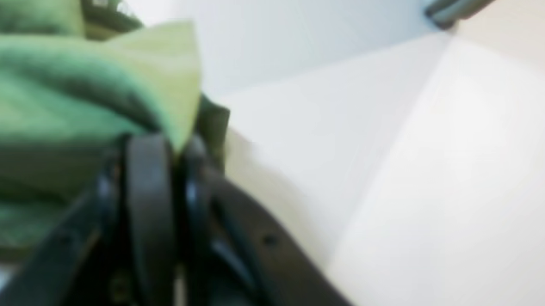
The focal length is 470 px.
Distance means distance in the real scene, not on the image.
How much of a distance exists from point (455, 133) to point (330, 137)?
8.2 centimetres

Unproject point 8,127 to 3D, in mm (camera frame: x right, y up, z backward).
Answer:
(-73, 8, -120)

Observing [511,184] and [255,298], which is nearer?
[255,298]

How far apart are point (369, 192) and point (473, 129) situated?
0.274 feet

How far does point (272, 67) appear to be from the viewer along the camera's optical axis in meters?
0.279

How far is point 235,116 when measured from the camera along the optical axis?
0.262m

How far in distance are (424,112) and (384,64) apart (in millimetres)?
37

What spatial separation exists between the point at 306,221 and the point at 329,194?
2.1 centimetres

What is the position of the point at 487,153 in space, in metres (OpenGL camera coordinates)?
(0.125, -0.002, -0.319)

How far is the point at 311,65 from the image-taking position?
0.289 m

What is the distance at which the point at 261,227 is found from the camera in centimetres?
8.7

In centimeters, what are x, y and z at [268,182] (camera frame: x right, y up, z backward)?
(-0.3, -1.6, -25.9)

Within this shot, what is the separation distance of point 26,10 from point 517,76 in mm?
300

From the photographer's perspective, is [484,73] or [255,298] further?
[484,73]

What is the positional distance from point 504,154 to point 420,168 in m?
0.061

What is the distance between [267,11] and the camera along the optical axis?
0.288 metres

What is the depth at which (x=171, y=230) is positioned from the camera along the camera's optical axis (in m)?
0.091

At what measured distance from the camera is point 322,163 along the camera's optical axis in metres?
0.275

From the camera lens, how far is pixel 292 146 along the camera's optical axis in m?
0.270

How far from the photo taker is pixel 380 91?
0.302 meters
